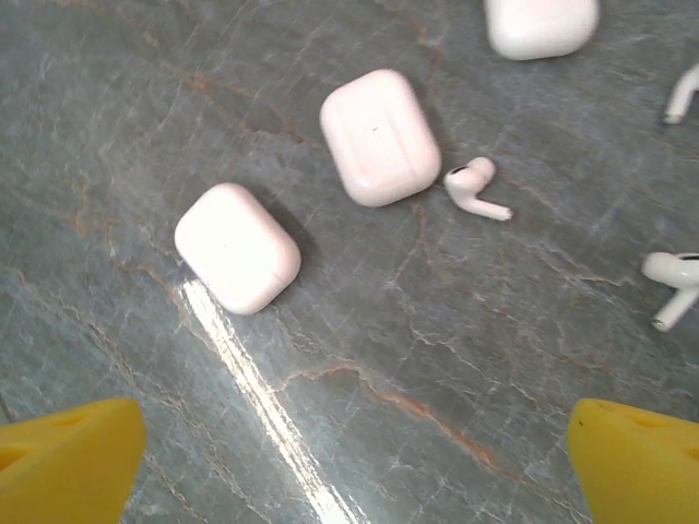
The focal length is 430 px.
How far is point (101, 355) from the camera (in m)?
0.22
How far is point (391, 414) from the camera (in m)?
0.19
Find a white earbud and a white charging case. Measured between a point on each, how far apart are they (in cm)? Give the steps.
White earbud: at (673, 270), depth ≈ 16.7 cm
White charging case: at (382, 144), depth ≈ 18.7 cm
Offset in the image plane ≈ 12.6 cm
Depth offset = 18.7 − 16.7 = 2.0 cm
Total distance = √(offset in the image plane² + depth offset²) = √(12.6² + 2.0²) = 12.8 cm
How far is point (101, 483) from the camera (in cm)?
7.9
